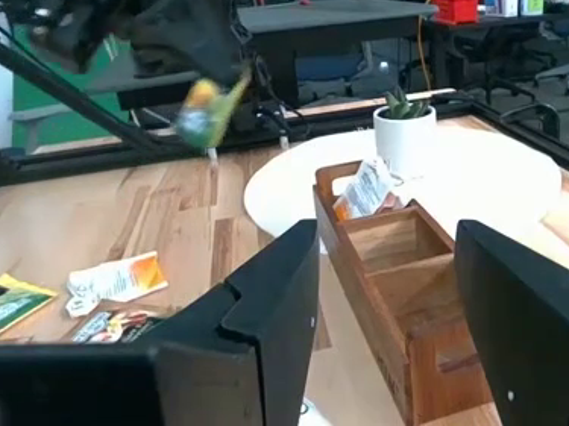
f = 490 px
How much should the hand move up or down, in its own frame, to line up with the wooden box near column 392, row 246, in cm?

down: 15.8

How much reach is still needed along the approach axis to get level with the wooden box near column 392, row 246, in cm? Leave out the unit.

25.9

